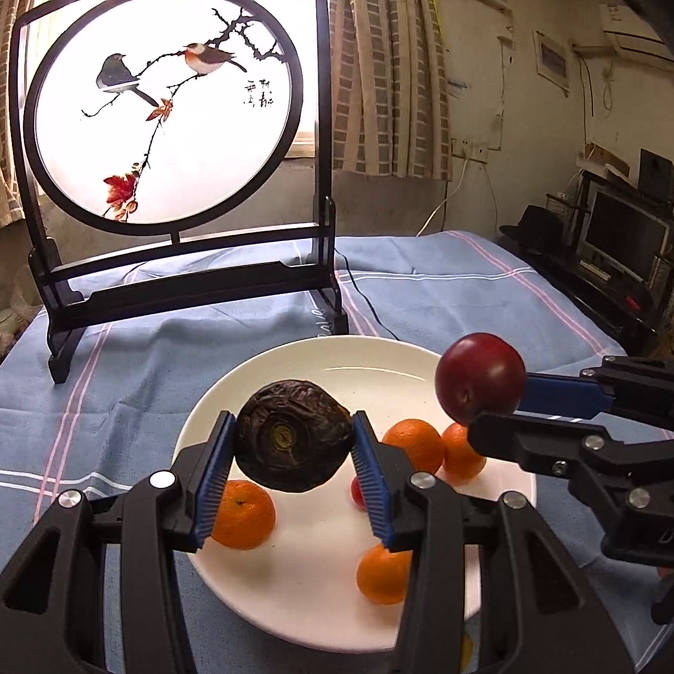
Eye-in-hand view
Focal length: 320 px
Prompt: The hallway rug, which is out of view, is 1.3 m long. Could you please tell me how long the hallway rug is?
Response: 1.3 m

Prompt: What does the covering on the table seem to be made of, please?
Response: It seems to be made of woven fabric.

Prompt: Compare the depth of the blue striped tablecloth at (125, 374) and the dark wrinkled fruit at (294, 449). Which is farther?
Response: blue striped tablecloth

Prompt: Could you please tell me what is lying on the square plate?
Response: The plate is round; it holds small orange fruits.

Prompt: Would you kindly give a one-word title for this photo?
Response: Fruit

